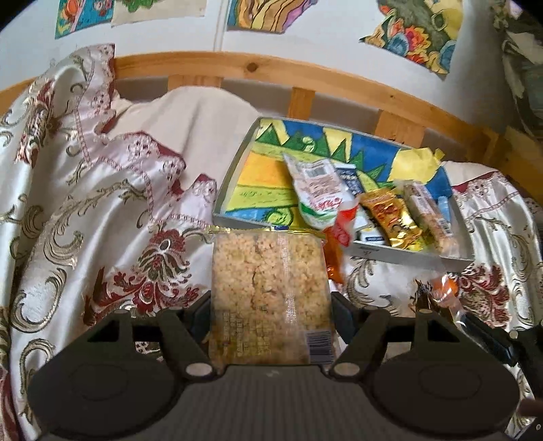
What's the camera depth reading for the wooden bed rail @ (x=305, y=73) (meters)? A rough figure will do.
0.41 metres
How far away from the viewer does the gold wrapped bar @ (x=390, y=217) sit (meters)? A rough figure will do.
0.31 metres
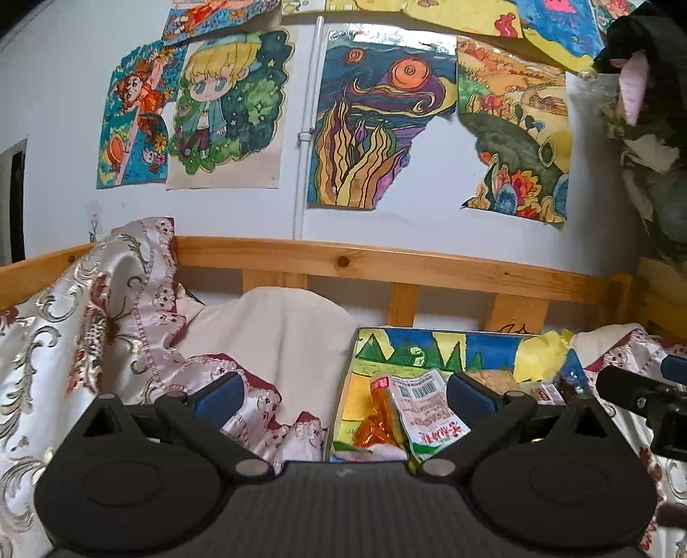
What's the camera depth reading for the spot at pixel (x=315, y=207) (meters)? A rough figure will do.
0.57 metres
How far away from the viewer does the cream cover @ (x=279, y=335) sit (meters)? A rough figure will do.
0.45 metres
